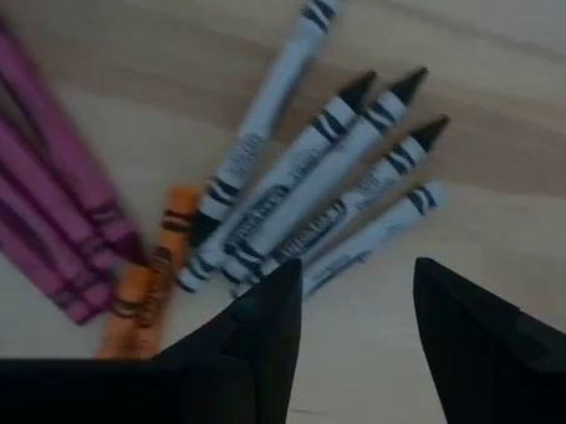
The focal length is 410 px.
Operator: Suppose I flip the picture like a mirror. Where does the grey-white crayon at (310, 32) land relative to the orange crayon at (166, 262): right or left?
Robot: left
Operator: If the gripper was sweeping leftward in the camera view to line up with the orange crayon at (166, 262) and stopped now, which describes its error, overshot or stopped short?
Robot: stopped short
